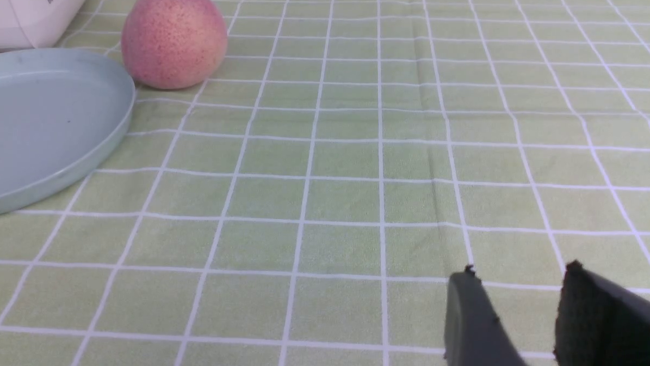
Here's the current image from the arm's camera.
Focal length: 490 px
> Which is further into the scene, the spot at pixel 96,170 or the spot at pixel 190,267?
spot at pixel 96,170
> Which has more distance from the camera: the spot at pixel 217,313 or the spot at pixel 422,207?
spot at pixel 422,207
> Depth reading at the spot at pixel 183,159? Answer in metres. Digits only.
0.342
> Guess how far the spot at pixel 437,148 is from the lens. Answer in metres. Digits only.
0.342
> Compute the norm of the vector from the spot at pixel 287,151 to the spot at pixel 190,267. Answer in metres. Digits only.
0.111
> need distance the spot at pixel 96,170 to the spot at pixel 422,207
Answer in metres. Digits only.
0.219
